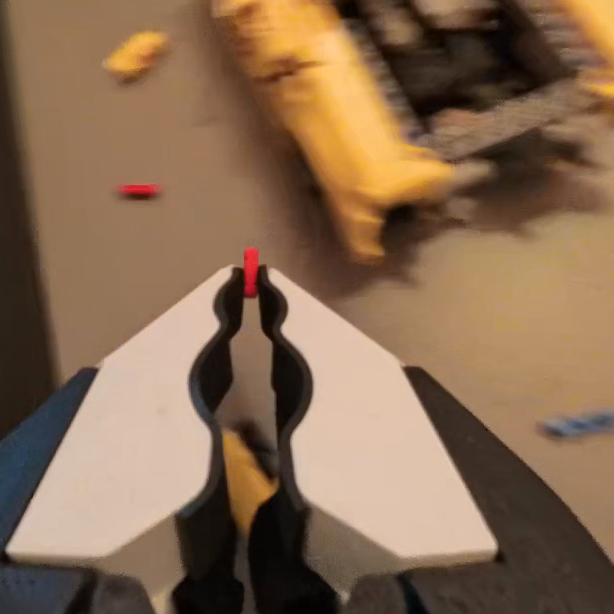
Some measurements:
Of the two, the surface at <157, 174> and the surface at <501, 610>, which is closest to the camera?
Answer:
surface at <501, 610>
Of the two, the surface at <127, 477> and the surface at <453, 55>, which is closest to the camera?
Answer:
surface at <127, 477>
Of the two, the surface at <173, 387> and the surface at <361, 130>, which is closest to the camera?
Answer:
surface at <173, 387>
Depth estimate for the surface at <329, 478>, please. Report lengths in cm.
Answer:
7.3
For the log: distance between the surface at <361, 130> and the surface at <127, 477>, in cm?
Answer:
12.8
